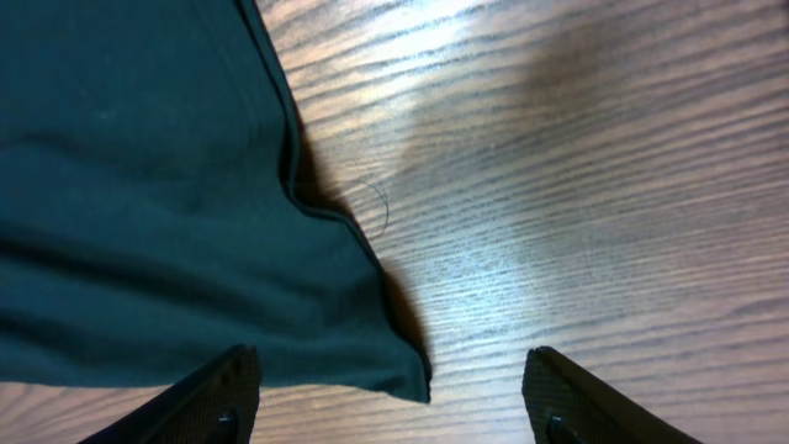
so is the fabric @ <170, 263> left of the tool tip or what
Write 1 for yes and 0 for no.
1
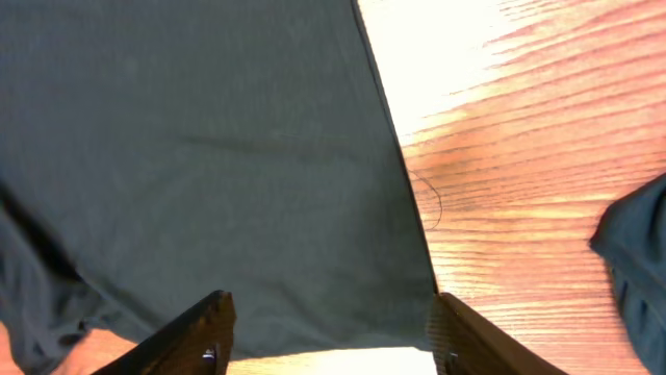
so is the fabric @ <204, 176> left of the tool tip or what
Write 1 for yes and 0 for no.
1
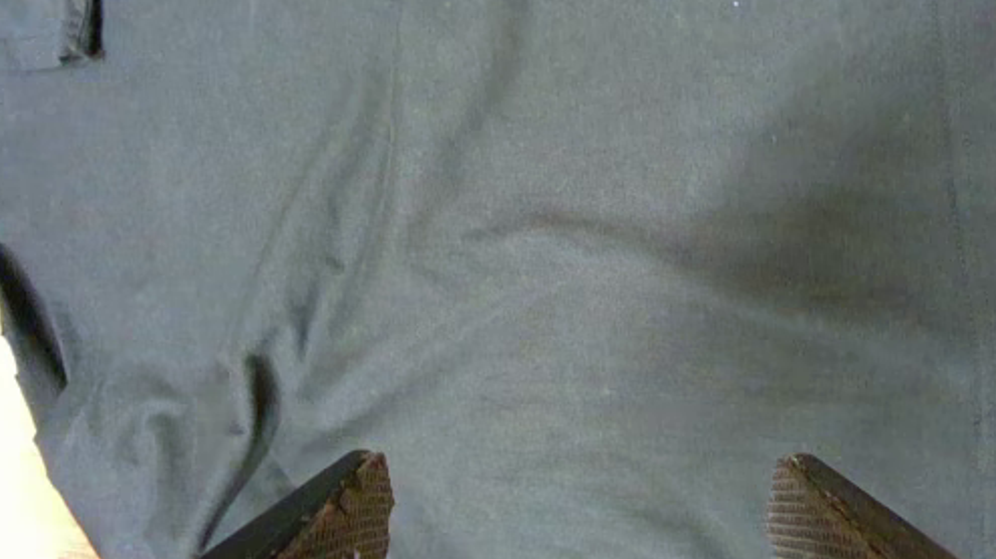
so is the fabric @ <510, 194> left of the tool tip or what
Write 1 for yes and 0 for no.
1
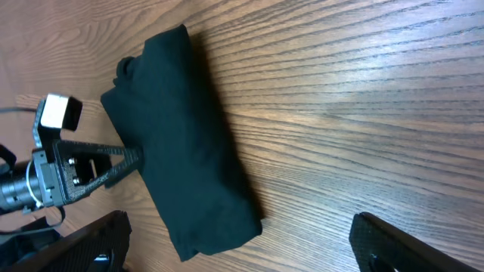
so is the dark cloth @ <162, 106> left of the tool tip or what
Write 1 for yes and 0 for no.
1
